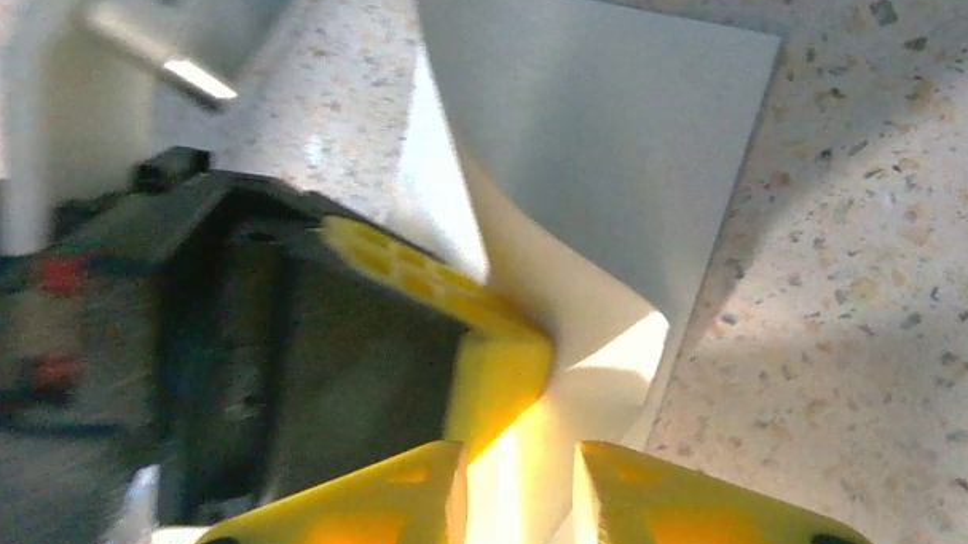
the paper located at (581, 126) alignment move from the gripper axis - right 1.4 cm and up 3.2 cm
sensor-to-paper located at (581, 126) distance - 14.4 cm
